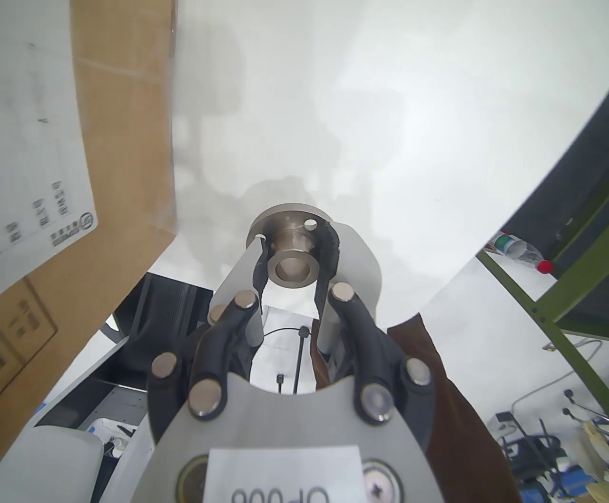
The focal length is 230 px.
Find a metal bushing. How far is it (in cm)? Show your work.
Location: (288, 227)
Edges: (276, 283), (295, 203)
Size in pixels = √((295 - 276)² + (283 - 203)²) = 82 px
Real size ≈ 4.8 cm
Distance from the camera = focal length × real size / size in pixels = 230 × 4.8 / 82 = 13.5 cm
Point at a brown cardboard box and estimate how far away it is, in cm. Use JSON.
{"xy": [121, 42], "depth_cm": 8.4}
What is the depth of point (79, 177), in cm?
8.4
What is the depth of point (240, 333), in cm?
7.8
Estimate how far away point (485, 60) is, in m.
0.105
